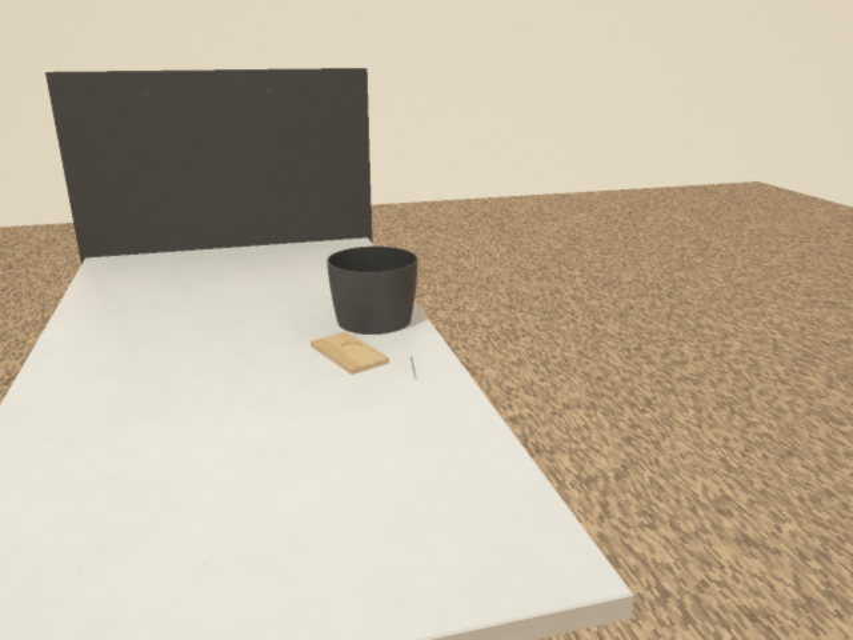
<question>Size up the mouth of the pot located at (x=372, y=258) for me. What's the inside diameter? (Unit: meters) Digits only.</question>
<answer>0.145</answer>
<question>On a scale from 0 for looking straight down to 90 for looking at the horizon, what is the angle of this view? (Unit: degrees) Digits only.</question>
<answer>68</answer>
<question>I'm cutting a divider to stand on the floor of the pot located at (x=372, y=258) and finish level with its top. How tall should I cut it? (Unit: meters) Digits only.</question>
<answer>0.103</answer>
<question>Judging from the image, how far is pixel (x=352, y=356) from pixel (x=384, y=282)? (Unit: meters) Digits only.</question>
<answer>0.138</answer>
